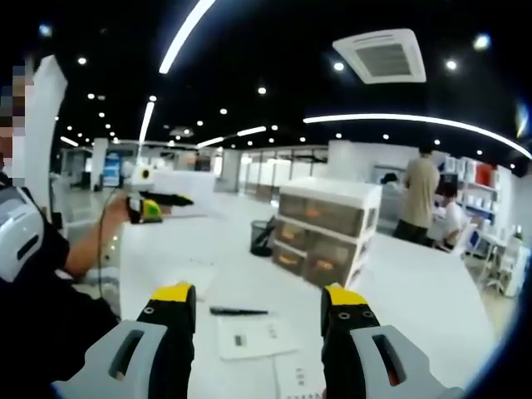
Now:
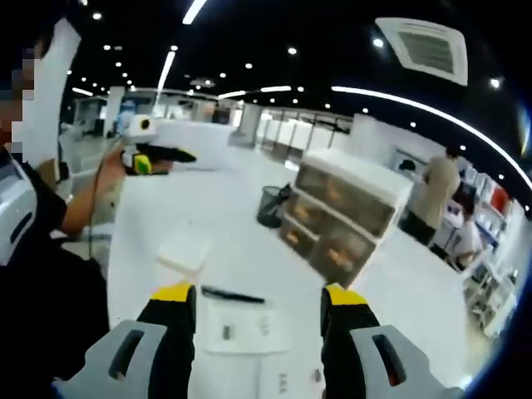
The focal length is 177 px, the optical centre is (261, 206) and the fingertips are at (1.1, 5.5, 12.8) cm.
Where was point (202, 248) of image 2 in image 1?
[205, 279]
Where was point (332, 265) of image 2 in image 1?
[323, 276]
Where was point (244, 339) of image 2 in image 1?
[255, 344]
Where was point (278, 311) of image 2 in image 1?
[283, 318]
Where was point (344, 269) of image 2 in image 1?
[334, 276]
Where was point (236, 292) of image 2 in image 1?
[241, 308]
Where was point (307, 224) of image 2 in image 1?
[294, 244]
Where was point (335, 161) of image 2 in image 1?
[310, 185]
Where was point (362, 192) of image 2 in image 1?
[337, 205]
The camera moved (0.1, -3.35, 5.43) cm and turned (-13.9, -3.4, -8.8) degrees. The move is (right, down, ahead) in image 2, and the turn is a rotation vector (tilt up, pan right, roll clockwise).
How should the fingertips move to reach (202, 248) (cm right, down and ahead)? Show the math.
Match in image 1: (205, 279)
Lens distortion: too large to triangulate
Estimated depth ≈ 33.1 cm
Right of the camera ≈ -11.7 cm
Down from the camera ≈ 8.5 cm
Offset = (right, down, depth) - fingertips = (-11.7, 8.5, 33.1) - (1.1, 5.5, 12.8) = (-12.8, 3.0, 20.3) cm
Between the fingers? no
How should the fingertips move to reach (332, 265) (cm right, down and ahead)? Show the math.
Match in image 1: (323, 276)
Lens distortion: too large to triangulate
Estimated depth ≈ 31.4 cm
Right of the camera ≈ 13.9 cm
Down from the camera ≈ 11.7 cm
Offset = (right, down, depth) - fingertips = (13.9, 11.7, 31.4) - (1.1, 5.5, 12.8) = (12.8, 6.2, 18.6) cm
Between the fingers? no
